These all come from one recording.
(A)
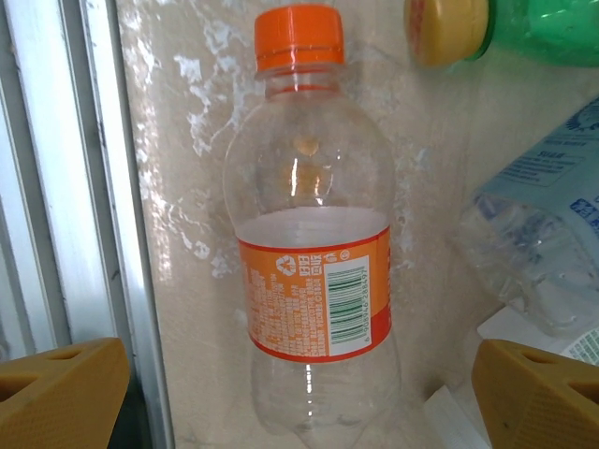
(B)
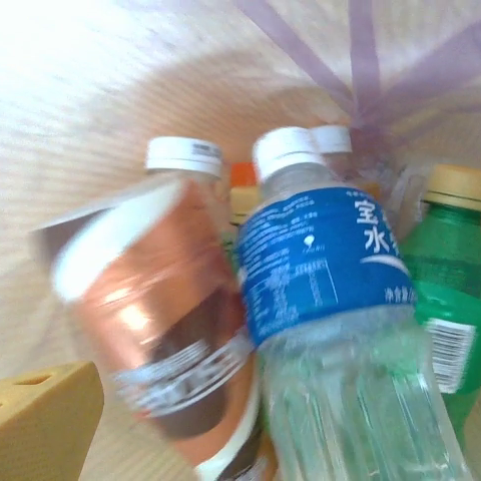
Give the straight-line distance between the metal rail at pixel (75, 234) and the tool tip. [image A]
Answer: 12.8 cm
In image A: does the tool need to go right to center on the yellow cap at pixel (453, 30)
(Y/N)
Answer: Y
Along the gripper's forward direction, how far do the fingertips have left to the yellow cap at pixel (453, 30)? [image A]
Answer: 6.4 cm
